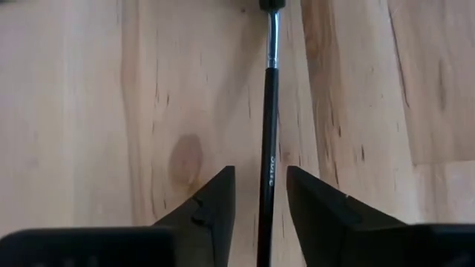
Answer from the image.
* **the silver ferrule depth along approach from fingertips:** 4 centimetres
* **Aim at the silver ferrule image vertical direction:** up
